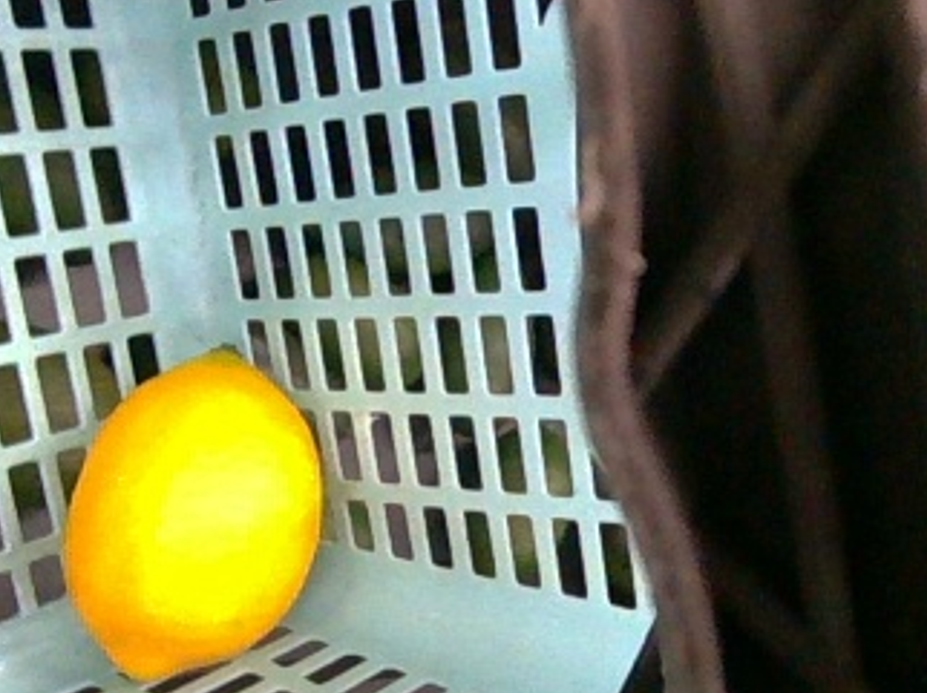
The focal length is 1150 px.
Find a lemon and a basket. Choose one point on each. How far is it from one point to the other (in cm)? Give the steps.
Lemon: pixel (202, 493), depth ≈ 28.5 cm
Basket: pixel (145, 47), depth ≈ 31.6 cm
Offset across the image ≈ 12.4 cm
Depth offset = 31.6 - 28.5 = 3.1 cm
Total distance = √(offset across the image² + depth offset²) = √(12.4² + 3.1²) = 12.8 cm
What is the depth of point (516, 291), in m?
0.28
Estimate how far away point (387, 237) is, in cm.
29.8
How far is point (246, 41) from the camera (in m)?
0.31
